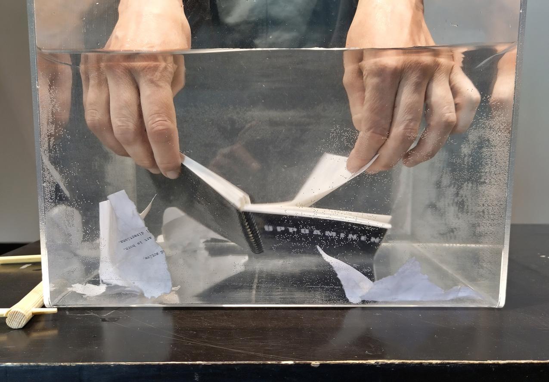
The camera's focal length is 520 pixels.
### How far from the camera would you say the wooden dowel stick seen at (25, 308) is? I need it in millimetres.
401 mm.

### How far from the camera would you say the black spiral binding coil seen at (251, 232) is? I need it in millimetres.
439 mm.

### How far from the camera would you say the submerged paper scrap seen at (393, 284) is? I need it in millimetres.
429 mm.

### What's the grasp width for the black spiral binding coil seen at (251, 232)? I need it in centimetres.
1.2 cm.

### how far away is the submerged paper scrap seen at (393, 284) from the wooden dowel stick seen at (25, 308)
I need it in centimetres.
29.4 cm.

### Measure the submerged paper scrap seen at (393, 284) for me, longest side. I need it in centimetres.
13.5 cm.

